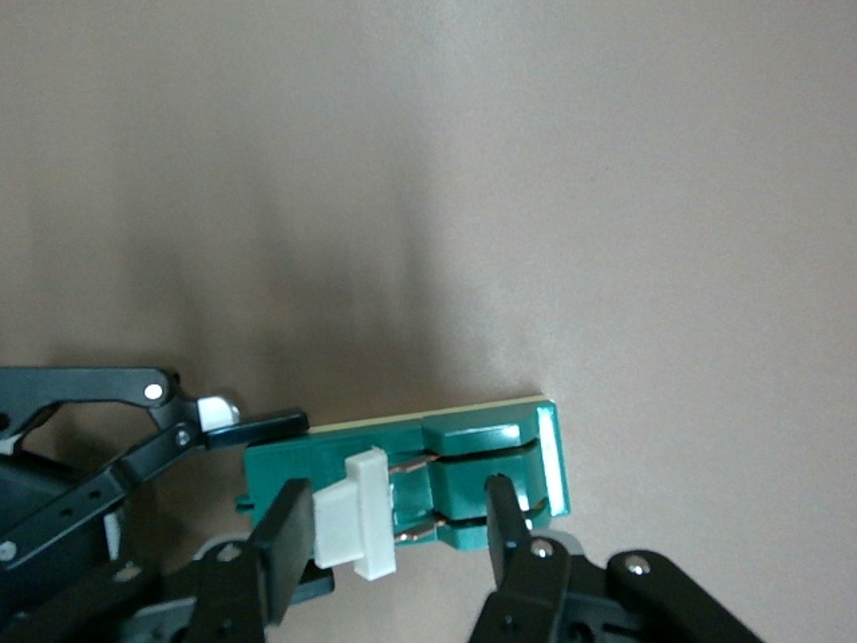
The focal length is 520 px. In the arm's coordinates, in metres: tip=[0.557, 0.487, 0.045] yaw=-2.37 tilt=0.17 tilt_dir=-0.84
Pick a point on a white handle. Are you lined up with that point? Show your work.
White handle: at (355, 516)
Spot straight below the gripper: (398, 509)
Offset right in the image ≈ -0.013 m
Offset up in the image ≈ 0.001 m
Image right, in the arm's axes = (cos(yaw), sin(yaw)) = (cos(-2.37), sin(-2.37)) = (-0.717, -0.697)
Image up, in the arm's axes = (-sin(yaw), cos(yaw)) = (0.697, -0.717)
Move = offset right × image right + offset up × image up = -0.013 × (-0.717, -0.697) + 0.001 × (0.697, -0.717) = (0.010, 0.008) m
Goal = tip + move = (0.557, 0.487) + (0.010, 0.008) = (0.567, 0.495) m
Length of the move = √(0.010² + 0.008²) = 0.013 m
Lined up (within 0.02 m)? 0.013 < 0.02, so yes
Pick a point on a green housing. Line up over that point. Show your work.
Green housing: at (469, 477)
Spot straight below the gripper: (398, 509)
Offset right in the image ≈ 0.024 m
Offset up in the image ≈ 0.009 m
Image right, in the arm's axes = (cos(yaw), sin(yaw)) = (cos(-2.37), sin(-2.37)) = (-0.717, -0.697)
Image up, in the arm's axes = (-sin(yaw), cos(yaw)) = (0.697, -0.717)
Move = offset right × image right + offset up × image up = 0.024 × (-0.717, -0.697) + 0.009 × (0.697, -0.717) = (-0.011, -0.023) m
Goal = tip + move = (0.557, 0.487) + (-0.011, -0.023) = (0.546, 0.464) m
Length of the move = √((-0.011)² + (-0.023)²) = 0.025 m
Lined up to begin with (within 0.02 m)? 0.025 ≥ 0.02, so no
